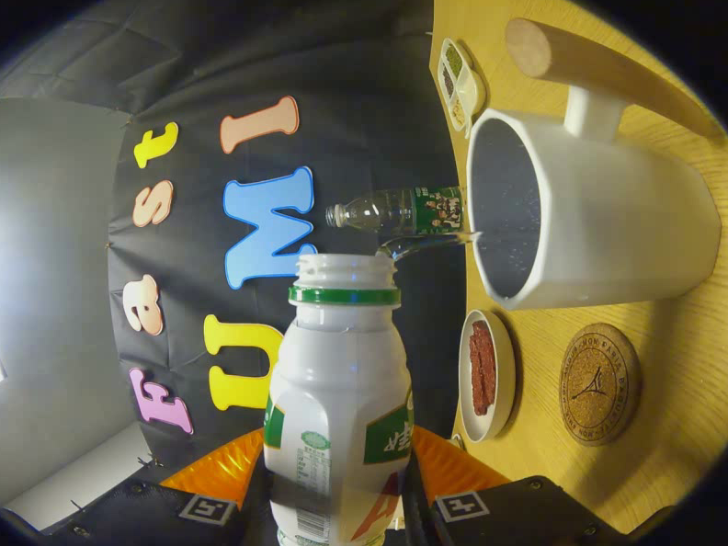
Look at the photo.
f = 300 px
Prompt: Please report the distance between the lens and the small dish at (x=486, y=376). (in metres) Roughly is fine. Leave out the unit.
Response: 0.30

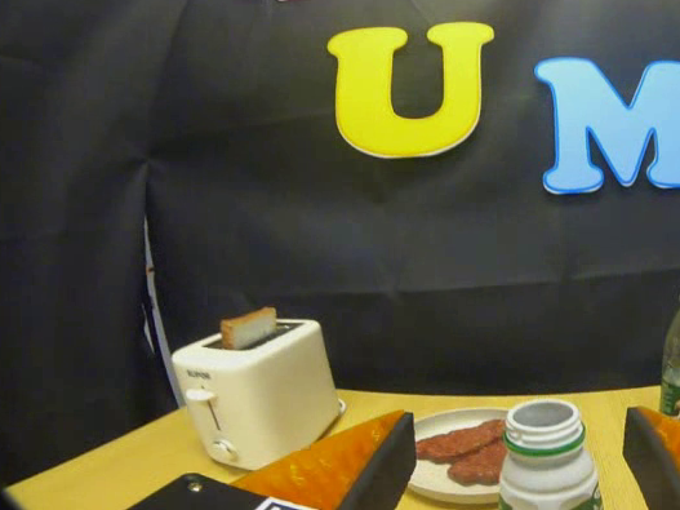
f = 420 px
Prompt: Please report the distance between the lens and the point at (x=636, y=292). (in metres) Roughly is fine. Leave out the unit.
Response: 0.61

